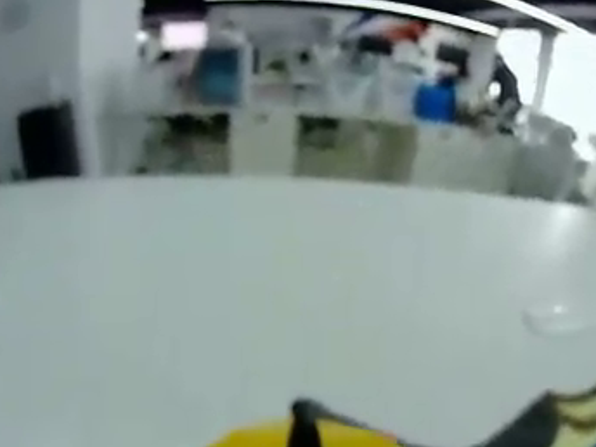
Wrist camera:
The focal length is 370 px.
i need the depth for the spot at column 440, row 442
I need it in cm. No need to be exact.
31 centimetres
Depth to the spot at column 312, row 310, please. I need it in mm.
506 millimetres
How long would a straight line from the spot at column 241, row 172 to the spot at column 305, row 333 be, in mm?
1947 millimetres
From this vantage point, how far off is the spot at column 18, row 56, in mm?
1817 millimetres
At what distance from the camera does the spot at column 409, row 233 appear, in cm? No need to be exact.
75 centimetres
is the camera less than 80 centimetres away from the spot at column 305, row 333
yep
